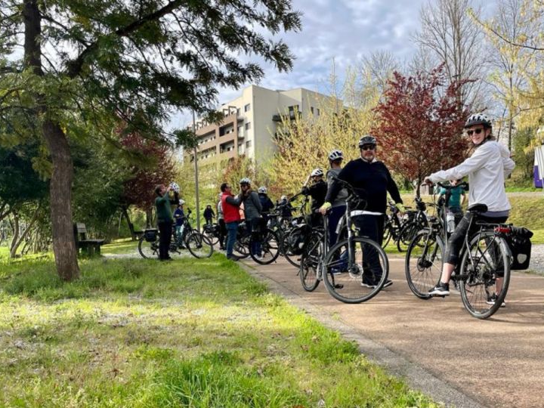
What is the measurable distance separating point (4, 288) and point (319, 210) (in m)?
5.08

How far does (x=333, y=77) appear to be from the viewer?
2051 cm

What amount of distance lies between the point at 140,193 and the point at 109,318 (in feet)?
77.2

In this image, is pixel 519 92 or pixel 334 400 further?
pixel 519 92

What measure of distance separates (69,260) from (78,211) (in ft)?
50.9

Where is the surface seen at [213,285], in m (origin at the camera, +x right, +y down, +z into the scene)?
(-0.90, 1.28, 6.80)

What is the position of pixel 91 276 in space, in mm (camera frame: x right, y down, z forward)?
(-3070, 1243, 7592)

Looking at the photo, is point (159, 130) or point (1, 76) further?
point (159, 130)

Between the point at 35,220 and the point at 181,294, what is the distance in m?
16.6

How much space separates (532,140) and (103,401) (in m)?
11.5

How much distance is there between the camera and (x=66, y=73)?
6.59 metres

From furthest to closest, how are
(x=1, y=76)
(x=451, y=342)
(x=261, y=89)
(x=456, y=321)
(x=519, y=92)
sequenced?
(x=261, y=89), (x=519, y=92), (x=1, y=76), (x=456, y=321), (x=451, y=342)

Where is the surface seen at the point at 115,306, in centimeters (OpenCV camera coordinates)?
(-190, 125, 540)

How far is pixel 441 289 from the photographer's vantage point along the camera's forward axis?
4497 millimetres

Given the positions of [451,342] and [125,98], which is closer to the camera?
[451,342]

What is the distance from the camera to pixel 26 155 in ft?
42.5

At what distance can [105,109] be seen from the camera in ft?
23.2

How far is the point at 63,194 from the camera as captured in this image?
7651 mm

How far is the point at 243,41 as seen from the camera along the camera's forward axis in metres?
8.07

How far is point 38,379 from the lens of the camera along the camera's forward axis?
9.19 ft

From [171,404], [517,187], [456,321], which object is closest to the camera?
[171,404]

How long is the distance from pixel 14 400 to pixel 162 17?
656 cm

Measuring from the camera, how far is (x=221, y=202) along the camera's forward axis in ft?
34.7
